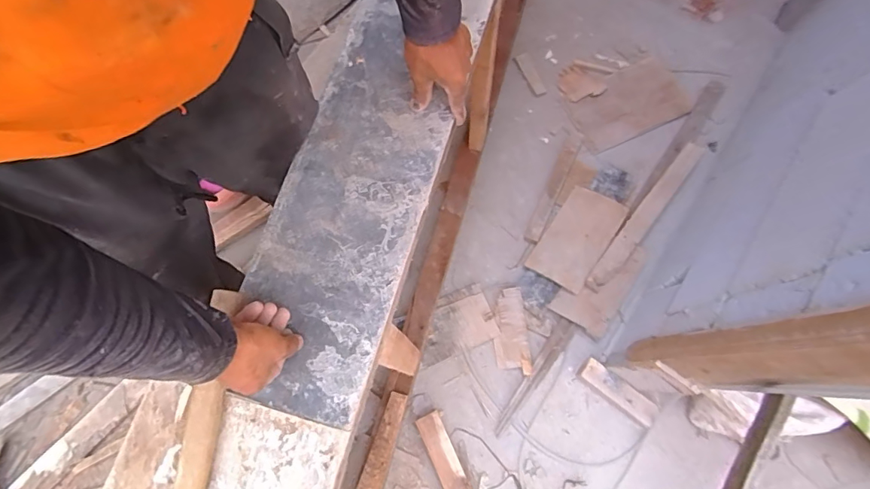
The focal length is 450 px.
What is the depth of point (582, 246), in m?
1.170
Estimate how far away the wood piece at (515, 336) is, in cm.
113.5
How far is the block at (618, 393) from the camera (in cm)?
107.7
